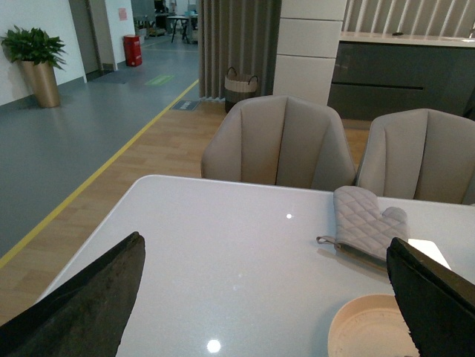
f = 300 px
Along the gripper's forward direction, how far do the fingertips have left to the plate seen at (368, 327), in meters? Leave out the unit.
0.189
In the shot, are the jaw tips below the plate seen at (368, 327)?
no
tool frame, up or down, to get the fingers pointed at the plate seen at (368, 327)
down
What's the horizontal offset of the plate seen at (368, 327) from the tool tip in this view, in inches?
right 7.2
